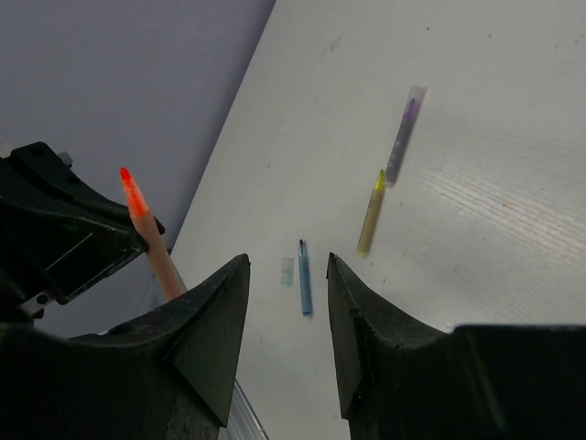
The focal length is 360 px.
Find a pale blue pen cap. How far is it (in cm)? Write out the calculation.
Location: (288, 269)
Edges: (287, 258), (287, 286)
Size in the image = 286 - 258 = 28 px
Physical size ~ 4.1 cm
Distance = focal length * physical size / size in the image = 360 * 4.1 / 28 = 52.7 cm
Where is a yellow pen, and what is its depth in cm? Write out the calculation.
Location: (370, 212)
Edges: (361, 255), (383, 170)
Size in the image = sqrt((383 - 361)**2 + (255 - 170)**2) = 88 px
Physical size ~ 10.5 cm
Distance = focal length * physical size / size in the image = 360 * 10.5 / 88 = 43.0 cm
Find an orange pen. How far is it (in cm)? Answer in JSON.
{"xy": [146, 229], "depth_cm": 19.7}
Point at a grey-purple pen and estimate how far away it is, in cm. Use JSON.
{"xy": [403, 137], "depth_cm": 42.1}
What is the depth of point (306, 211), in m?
0.521
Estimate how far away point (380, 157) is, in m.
0.442
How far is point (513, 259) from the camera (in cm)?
31.1
